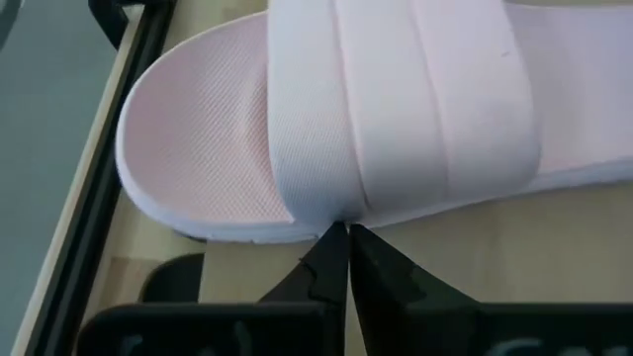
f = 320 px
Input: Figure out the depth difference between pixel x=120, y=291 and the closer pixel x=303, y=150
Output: 5.7 inches
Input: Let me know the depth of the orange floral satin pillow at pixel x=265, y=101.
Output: no orange floral satin pillow in view
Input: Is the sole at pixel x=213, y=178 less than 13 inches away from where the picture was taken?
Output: yes
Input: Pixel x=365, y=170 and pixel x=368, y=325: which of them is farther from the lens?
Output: pixel x=365, y=170
